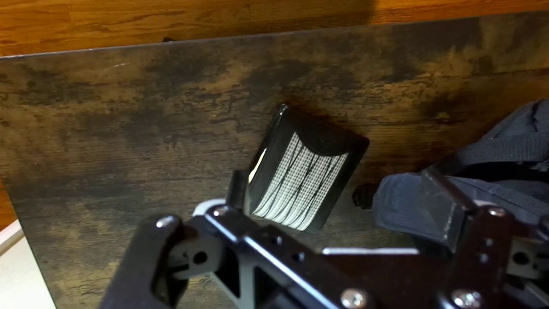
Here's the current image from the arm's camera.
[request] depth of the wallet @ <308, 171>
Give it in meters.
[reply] 0.286 meters.
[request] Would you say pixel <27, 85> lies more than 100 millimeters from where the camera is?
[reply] Yes.
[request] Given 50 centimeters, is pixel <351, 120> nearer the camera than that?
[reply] Yes.
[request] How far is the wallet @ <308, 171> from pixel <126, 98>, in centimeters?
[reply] 18.0 centimeters.
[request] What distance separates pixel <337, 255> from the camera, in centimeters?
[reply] 8.8 centimeters.
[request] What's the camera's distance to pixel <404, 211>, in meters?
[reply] 0.259 meters.
